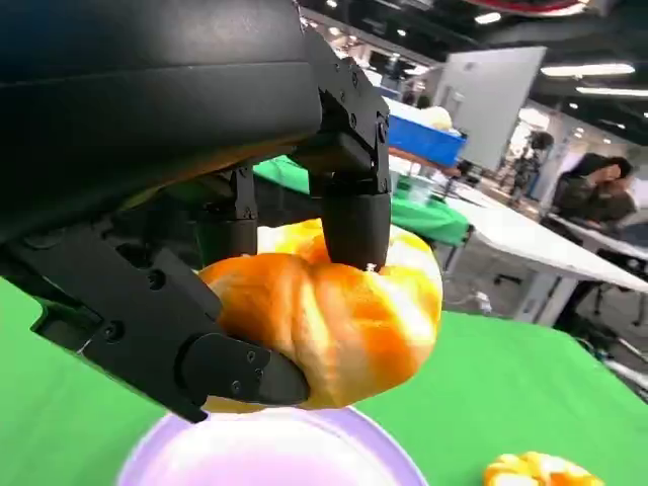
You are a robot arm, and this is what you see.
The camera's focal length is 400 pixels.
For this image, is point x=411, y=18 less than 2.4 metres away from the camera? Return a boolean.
false

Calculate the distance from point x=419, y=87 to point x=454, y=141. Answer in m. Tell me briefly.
Close to 5.02 metres.

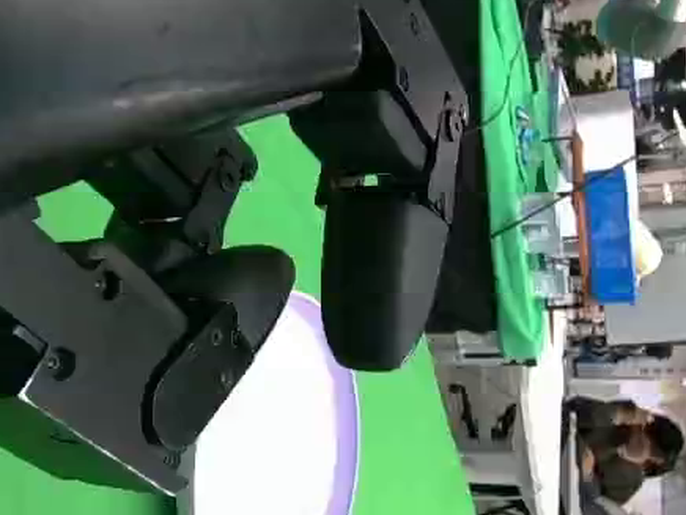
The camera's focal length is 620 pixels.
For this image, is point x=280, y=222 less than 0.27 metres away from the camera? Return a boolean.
false

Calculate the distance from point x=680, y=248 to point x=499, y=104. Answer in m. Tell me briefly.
Close to 0.88 metres.

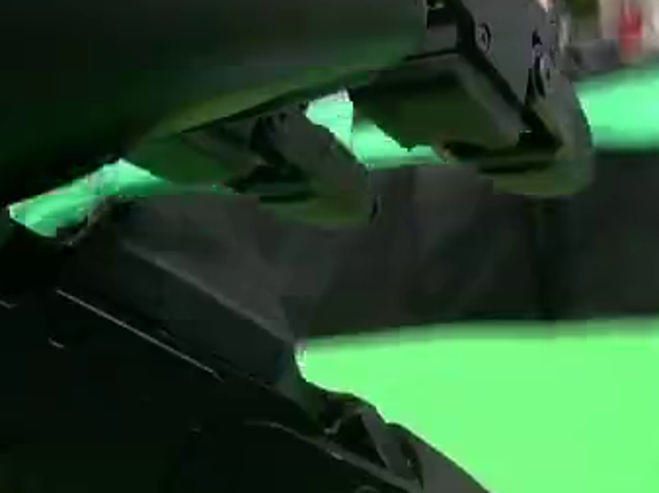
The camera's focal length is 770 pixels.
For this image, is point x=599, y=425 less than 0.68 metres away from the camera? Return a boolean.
true

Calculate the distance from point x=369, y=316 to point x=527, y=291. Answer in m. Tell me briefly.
Close to 0.19 metres.

